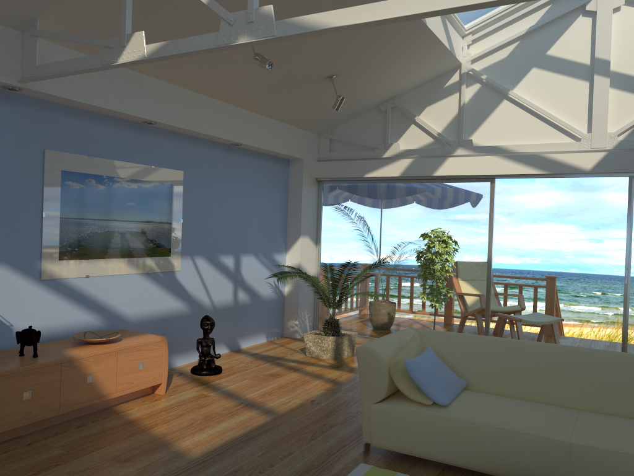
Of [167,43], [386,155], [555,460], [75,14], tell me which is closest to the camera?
[555,460]

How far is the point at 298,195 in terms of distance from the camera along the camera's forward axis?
674cm

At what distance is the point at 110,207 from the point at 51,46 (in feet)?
4.21

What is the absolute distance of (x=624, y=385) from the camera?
10.5ft

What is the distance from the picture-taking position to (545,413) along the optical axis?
310 centimetres

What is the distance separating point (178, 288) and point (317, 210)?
2.45 metres

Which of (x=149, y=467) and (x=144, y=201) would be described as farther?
(x=144, y=201)

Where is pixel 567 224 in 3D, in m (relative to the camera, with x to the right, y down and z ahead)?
(5.29, -0.29, 11.60)

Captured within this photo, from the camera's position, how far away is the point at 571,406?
330 centimetres

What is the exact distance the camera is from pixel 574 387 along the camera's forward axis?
330 centimetres

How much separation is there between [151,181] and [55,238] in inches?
41.2

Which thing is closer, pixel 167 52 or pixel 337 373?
pixel 167 52

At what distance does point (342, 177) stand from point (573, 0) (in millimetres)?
3085

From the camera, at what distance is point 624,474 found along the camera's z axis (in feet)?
8.54

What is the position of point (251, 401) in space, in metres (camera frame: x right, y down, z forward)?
(-0.50, 1.26, 4.24)

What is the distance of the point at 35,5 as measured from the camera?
132 inches

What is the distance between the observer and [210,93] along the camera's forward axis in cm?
509

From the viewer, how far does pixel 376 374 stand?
10.7 ft

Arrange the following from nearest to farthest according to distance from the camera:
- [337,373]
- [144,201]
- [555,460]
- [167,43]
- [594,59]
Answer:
[555,460], [167,43], [144,201], [337,373], [594,59]

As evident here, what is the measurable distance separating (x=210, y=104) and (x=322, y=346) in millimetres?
2668

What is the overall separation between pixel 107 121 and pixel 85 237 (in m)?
0.95

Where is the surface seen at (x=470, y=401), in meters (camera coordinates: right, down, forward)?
(0.90, 0.96, 3.24)

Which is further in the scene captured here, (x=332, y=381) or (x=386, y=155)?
(x=386, y=155)
